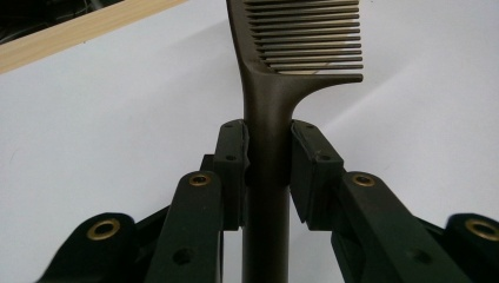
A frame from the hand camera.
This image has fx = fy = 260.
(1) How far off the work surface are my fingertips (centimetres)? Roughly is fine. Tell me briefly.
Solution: The drop is 7 centimeters.
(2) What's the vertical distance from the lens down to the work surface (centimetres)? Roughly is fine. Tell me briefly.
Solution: The camera is at 17 centimeters.
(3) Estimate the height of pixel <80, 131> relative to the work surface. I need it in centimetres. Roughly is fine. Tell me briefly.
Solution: It's 0 centimeters up.
